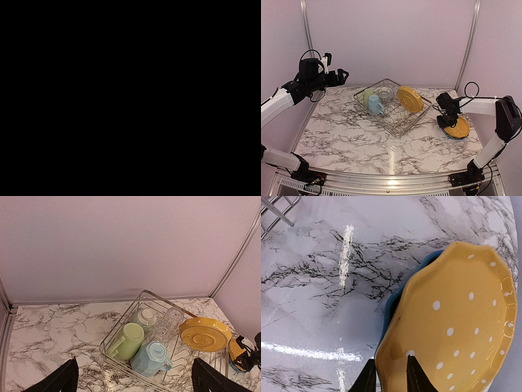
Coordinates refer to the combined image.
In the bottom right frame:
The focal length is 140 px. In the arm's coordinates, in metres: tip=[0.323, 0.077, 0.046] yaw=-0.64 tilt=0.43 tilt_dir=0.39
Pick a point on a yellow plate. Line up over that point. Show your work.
Yellow plate: at (457, 318)
Spot straight below the gripper: (387, 359)
Offset right in the image ≈ 0.073 m
Offset up in the image ≈ 0.023 m
Image right, in the arm's axes = (cos(yaw), sin(yaw)) = (cos(-0.64), sin(-0.64)) = (0.802, -0.597)
Image up, in the arm's axes = (-sin(yaw), cos(yaw)) = (0.597, 0.802)
Move = offset right · image right + offset up · image up = 0.073 · (0.802, -0.597) + 0.023 · (0.597, 0.802) = (0.072, -0.025) m
New position = tip + move = (0.323, 0.077) + (0.072, -0.025) = (0.395, 0.052) m
Distance to move = √(0.072² + (-0.025)²) = 0.076 m
Lined up to begin with (within 0.02 m)? 0.076 ≥ 0.02, so no
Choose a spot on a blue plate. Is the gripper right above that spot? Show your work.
Blue plate: at (390, 304)
Spot straight below the gripper: (387, 359)
Offset right in the image ≈ 0.011 m
Offset up in the image ≈ 0.038 m
Image right, in the arm's axes = (cos(yaw), sin(yaw)) = (cos(-0.64), sin(-0.64)) = (0.802, -0.597)
Image up, in the arm's axes = (-sin(yaw), cos(yaw)) = (0.597, 0.802)
Move = offset right · image right + offset up · image up = 0.011 · (0.802, -0.597) + 0.038 · (0.597, 0.802) = (0.032, 0.024) m
New position = tip + move = (0.323, 0.077) + (0.032, 0.024) = (0.355, 0.101) m
Distance to move = √(0.032² + 0.024²) = 0.040 m
Lined up (within 0.02 m)? 0.040 ≥ 0.02, so no
